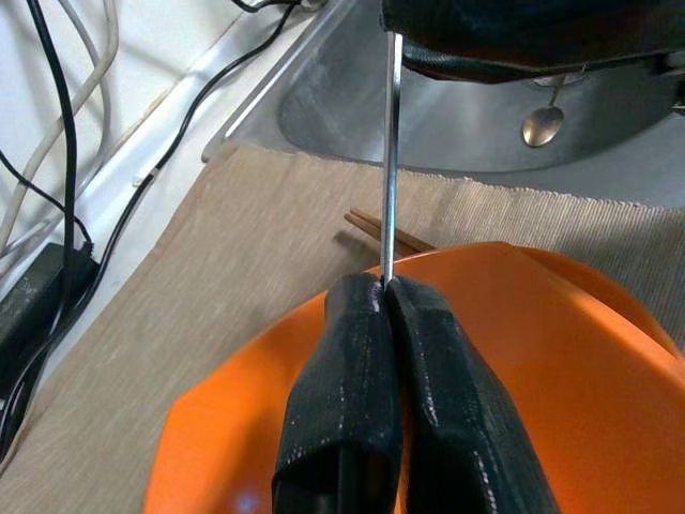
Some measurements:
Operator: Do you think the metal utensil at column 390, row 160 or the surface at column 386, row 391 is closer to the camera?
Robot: The surface at column 386, row 391
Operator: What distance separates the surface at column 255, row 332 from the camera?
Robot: 27.7 centimeters
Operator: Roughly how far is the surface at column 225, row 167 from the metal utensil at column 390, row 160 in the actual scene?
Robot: 31.3 centimeters
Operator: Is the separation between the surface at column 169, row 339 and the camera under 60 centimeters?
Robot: Yes
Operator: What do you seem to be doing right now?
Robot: I seem to be gripping a thin metal rod or utensil handle between my black fingers.
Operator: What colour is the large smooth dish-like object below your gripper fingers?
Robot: Bright orange
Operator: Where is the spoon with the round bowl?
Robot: The spoon is in the metal sink.
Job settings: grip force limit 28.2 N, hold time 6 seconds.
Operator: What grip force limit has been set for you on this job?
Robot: The grip force limit is 28.2 N.
